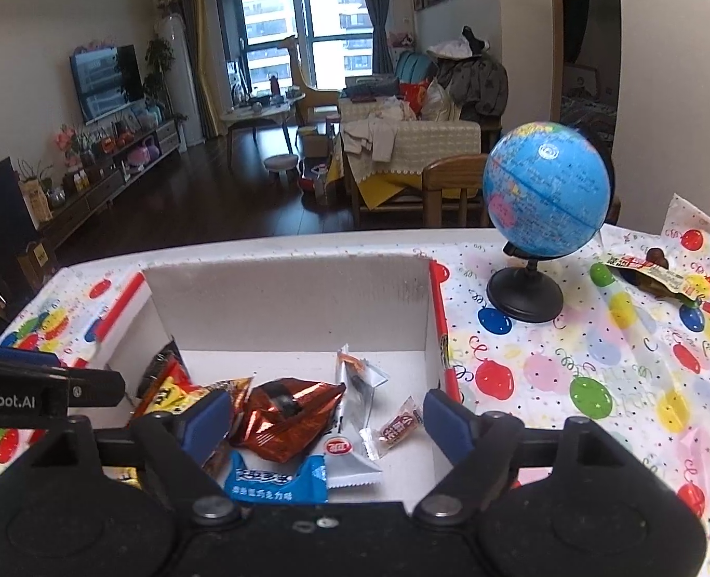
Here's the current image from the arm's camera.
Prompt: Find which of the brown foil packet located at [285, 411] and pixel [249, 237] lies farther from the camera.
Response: pixel [249, 237]

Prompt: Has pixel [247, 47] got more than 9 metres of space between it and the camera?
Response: Nope.

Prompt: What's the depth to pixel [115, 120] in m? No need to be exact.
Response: 3.0

